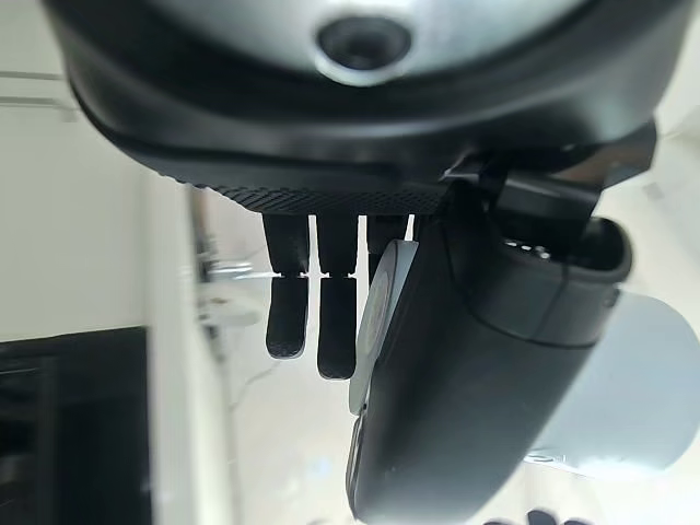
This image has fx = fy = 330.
Input: How far off is the spot at pixel column 365, row 398 from whoever took this picture in inches? A rough figure will do.
Output: 4
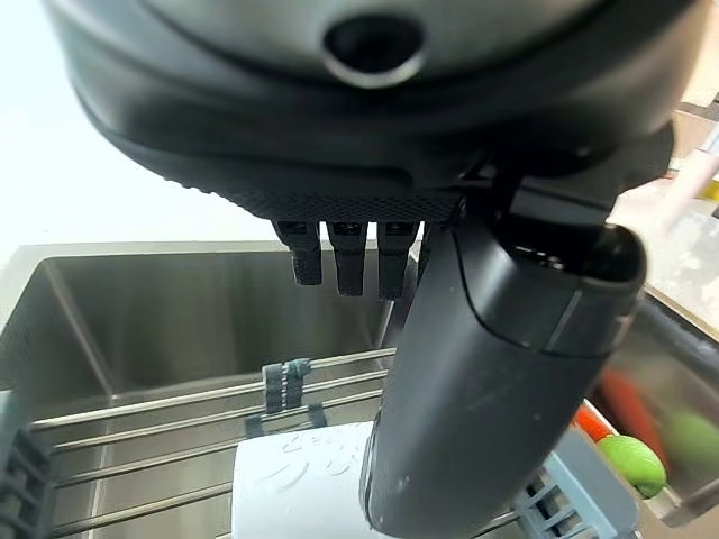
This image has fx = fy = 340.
Input: How far off is the spot at pixel column 38, row 491 from whoever took this picture in inches? A rough figure will do.
Output: 7
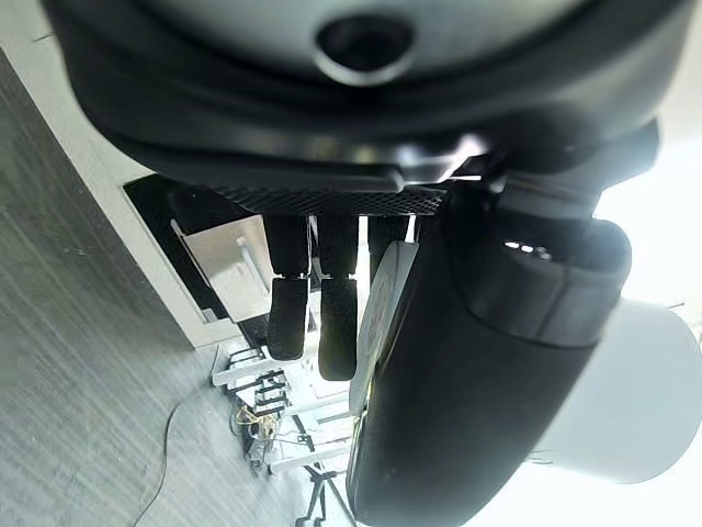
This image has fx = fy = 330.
Input: How far off is the spot at pixel column 139, row 390 from whoever took this picture in inches? A rough figure will do.
Output: 41
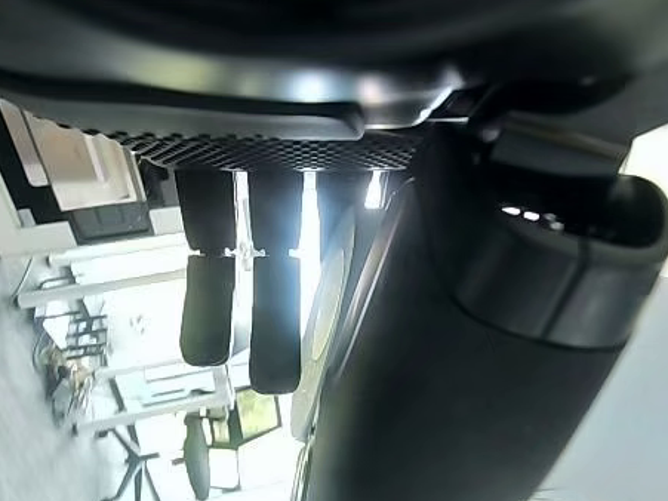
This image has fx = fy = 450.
Input: How far off is the spot at pixel column 562, row 359 from whoever took this picture in inches? A rough figure will do.
Output: 3
